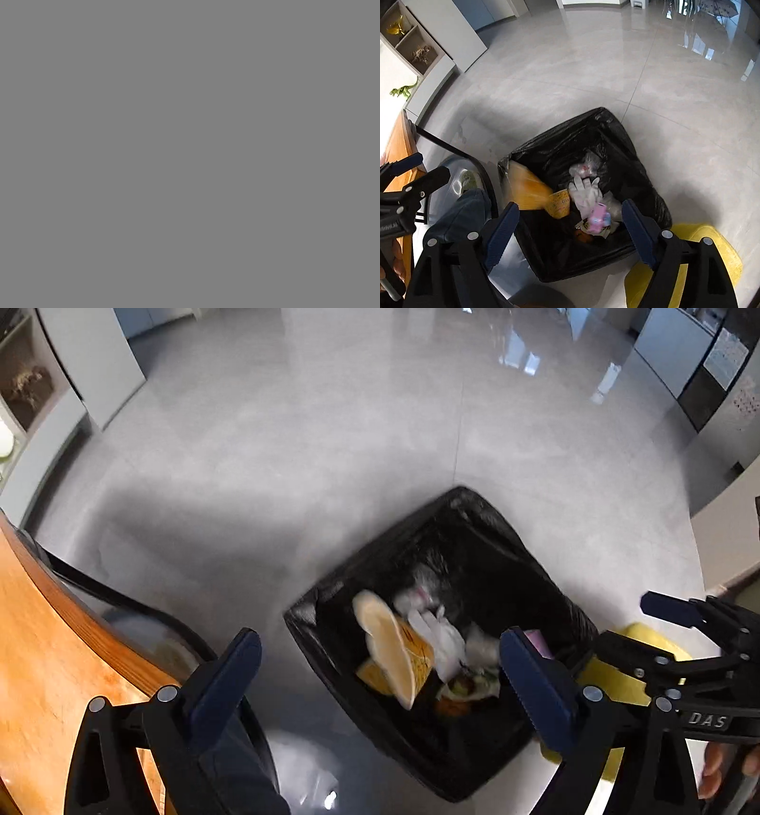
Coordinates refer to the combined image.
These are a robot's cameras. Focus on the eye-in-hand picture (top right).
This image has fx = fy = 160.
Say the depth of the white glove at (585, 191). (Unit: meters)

0.450

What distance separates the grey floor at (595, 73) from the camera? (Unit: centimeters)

71.3

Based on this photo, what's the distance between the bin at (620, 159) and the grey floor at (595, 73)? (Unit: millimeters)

554

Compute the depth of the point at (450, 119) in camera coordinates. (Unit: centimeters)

96.8

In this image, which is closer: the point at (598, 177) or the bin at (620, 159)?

bin at (620, 159)

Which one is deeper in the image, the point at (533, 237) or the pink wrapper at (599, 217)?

pink wrapper at (599, 217)

